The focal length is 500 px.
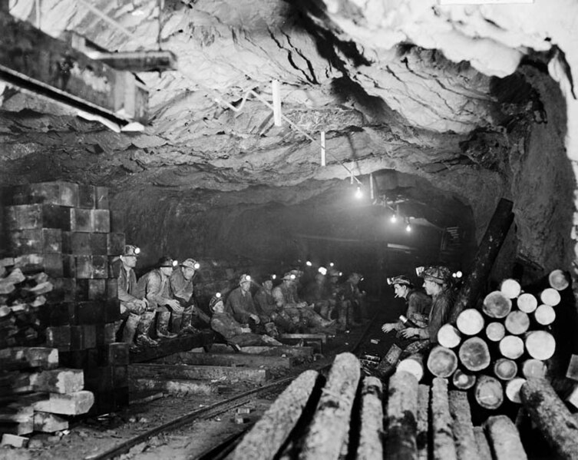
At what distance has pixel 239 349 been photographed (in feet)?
33.6

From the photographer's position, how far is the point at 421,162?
8.74 metres

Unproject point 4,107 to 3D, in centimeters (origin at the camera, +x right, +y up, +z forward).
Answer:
(-297, 128, 526)

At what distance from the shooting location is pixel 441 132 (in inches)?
259

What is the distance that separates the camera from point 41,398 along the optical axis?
5695 mm

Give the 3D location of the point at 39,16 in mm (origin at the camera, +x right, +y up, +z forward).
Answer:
(-1643, 1406, 3324)

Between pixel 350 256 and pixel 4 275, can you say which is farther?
pixel 350 256

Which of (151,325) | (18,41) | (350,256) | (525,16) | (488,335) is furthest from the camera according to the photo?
(350,256)

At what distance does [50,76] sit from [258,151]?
19.2 ft

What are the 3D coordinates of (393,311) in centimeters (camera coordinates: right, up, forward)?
(380, -297, 1839)

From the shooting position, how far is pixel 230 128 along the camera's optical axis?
276 inches

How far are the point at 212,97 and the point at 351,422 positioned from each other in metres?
3.76

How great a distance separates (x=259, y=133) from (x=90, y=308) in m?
3.37

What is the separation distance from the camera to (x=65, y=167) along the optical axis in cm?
789

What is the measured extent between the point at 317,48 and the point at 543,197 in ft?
9.40

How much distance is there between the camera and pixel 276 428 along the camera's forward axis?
371cm

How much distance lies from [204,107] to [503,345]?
430cm

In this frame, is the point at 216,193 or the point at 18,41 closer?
the point at 18,41

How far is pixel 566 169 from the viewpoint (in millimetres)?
4617

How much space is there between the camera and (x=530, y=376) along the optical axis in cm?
499

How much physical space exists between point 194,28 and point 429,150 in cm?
474

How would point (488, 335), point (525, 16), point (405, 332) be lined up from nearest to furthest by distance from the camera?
point (525, 16) < point (488, 335) < point (405, 332)

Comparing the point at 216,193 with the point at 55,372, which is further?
the point at 216,193
